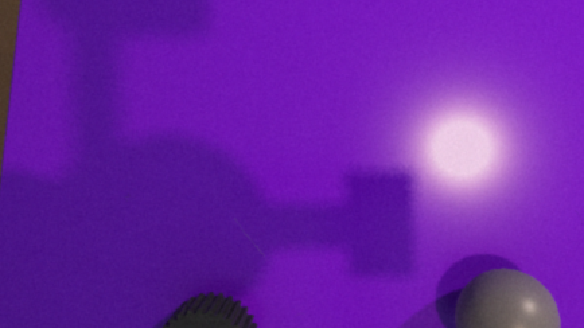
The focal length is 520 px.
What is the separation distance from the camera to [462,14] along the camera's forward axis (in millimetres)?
222

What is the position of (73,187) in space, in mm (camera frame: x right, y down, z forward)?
(-100, 11, 251)

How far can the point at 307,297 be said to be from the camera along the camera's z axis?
246mm

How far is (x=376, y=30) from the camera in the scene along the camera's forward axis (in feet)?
0.74

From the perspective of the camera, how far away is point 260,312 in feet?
0.82

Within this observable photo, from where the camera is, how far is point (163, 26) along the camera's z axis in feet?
0.78

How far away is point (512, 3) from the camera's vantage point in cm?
21.9

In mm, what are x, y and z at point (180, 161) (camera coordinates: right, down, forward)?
(-50, -1, 244)

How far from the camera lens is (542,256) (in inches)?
9.10

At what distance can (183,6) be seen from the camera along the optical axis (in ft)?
0.77
